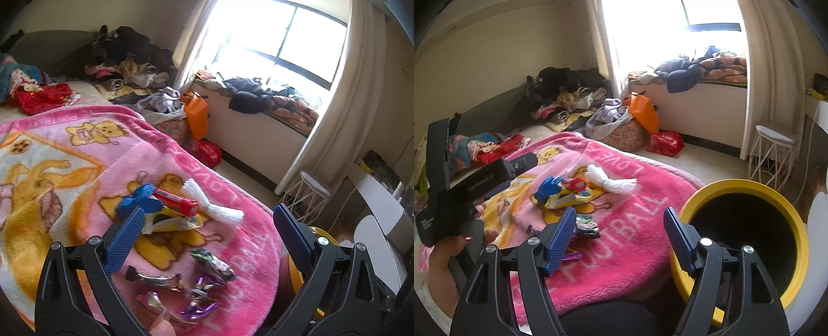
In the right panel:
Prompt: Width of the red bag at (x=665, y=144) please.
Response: 0.35 m

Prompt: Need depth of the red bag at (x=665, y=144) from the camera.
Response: 1.44 m

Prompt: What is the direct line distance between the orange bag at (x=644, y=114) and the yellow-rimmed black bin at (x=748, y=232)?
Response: 1.39 m

